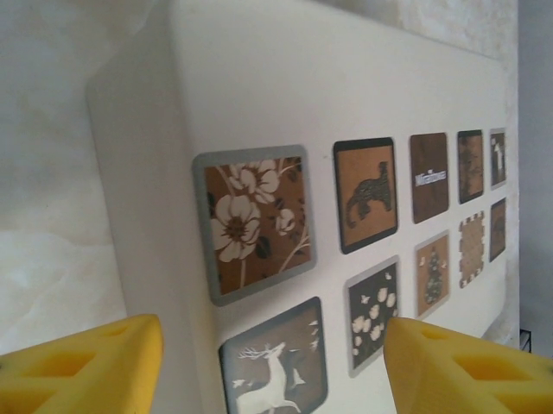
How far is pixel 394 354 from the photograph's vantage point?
0.287 feet

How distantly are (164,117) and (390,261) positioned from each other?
0.339 ft

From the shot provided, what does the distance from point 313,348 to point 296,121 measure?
72 millimetres

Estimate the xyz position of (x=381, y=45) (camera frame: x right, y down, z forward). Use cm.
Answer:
(4.2, -6.2, 12.7)

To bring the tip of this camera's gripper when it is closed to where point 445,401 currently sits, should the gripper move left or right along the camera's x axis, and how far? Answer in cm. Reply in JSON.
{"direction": "right", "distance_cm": 3.2}

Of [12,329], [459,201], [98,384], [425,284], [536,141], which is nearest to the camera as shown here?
[98,384]

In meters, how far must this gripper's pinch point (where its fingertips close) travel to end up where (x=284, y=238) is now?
0.027

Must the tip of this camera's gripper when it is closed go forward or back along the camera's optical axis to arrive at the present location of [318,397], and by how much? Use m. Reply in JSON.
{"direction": "forward", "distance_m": 0.020}

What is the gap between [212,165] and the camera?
3.25 inches

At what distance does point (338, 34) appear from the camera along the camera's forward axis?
0.363 feet

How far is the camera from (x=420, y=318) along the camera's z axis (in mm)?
160

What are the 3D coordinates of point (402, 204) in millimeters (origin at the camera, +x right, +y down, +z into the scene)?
(55, -2, 143)

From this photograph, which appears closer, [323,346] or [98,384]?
[98,384]

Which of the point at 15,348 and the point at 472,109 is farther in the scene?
the point at 472,109

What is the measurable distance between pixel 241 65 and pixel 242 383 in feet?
0.276

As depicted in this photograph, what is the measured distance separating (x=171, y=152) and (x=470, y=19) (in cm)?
45.9

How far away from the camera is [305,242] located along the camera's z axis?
105 mm

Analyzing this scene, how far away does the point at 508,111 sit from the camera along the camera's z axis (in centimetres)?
51.3

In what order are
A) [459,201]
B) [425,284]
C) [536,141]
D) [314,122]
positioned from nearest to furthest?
[314,122], [425,284], [459,201], [536,141]

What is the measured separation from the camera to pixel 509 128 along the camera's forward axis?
1.705 ft

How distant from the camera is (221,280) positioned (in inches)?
3.39

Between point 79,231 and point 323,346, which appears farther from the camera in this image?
point 79,231

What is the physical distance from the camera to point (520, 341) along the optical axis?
639 mm

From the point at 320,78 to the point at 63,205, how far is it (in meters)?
0.111

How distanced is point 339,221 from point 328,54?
0.054 m

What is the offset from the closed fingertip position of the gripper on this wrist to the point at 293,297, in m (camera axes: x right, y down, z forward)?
(0.006, -0.007, 0.010)

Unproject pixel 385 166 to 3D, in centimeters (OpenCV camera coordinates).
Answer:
(4.5, -1.7, 13.3)
